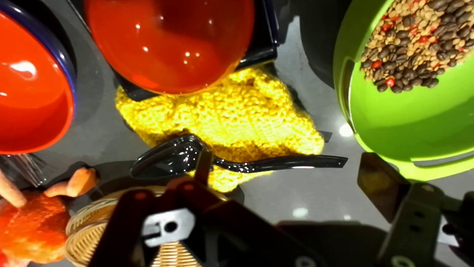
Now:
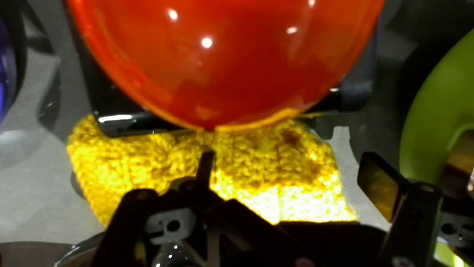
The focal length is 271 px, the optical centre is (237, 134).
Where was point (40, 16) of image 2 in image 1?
[73, 24]
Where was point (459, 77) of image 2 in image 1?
[349, 20]
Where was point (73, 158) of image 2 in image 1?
[121, 111]
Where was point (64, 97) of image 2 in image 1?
[104, 72]
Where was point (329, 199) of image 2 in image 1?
[283, 113]
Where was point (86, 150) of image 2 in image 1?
[127, 106]
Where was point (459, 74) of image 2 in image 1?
[349, 17]
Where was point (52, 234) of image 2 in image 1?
[123, 156]
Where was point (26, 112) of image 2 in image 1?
[85, 86]
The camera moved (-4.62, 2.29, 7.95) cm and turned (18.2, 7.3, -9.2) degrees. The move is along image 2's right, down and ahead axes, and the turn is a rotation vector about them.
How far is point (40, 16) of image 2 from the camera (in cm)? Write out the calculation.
Match in image 1: (73, 24)
Lens distortion: small
Corrected for the turn = (73, 24) rotated by (-18.2, -7.3, 9.2) degrees = (53, 84)
Parallax in y = 84 - 16 = 68 px
Pixels from centre = 84 - 134 = -50 px
Depth = (focal length × move down - pixels from centre × move ahead) / parallax = (271 × 2.29 - (-50) × 7.95) / 68 = (620.59 - (-397.5)) / 68 = 1018.09 / 68 = 15.0 cm
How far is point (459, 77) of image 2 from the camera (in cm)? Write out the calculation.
Match in image 1: (349, 20)
Lens distortion: small
Corrected for the turn = (349, 20) rotated by (-18.2, -7.3, 9.2) degrees = (313, 129)
Parallax in x = 313 - 459 = -146 px
Pixels from centre = 313 - 237 = 76 px
Depth = (focal length × move right - pixels from centre × move ahead) / parallax = (271 × (-4.62) - 76 × 7.95) / (-146) = (-1252.02 - 604.2) / (-146) = -1856.22 / (-146) = 12.7 cm
